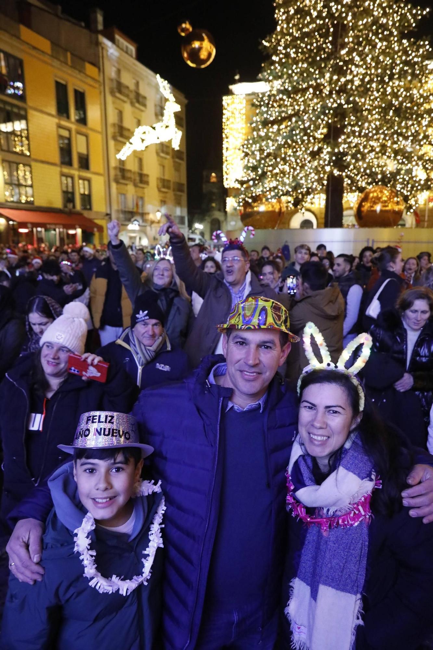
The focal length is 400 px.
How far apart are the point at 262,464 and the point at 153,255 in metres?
9.93

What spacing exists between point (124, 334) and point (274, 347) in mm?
1974

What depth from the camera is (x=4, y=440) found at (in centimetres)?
241

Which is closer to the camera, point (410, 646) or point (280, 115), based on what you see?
point (410, 646)

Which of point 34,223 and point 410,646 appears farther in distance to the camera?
point 34,223

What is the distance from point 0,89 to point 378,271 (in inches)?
884

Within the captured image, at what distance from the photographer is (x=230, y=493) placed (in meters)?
1.70

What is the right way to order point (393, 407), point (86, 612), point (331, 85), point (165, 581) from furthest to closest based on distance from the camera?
point (331, 85) → point (393, 407) → point (165, 581) → point (86, 612)

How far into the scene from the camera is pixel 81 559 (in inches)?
57.6

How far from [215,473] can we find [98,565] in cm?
54

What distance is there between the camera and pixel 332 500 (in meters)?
1.57

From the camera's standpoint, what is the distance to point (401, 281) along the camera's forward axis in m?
5.24

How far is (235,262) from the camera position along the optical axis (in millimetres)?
3832

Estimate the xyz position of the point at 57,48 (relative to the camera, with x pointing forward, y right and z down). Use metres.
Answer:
(23.55, -9.29, -16.18)

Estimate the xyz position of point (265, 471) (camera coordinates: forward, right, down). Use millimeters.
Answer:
(1723, 208, 628)

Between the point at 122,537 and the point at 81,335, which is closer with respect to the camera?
the point at 122,537

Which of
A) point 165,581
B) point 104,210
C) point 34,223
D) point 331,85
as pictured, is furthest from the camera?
point 104,210

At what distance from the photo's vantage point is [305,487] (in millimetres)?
1627

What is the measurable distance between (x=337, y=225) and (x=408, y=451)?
49.0 feet

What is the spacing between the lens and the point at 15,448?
237 cm

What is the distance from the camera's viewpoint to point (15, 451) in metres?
2.37

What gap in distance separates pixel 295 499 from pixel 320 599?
16.7 inches

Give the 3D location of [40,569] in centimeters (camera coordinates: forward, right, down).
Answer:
(144, -63, 87)
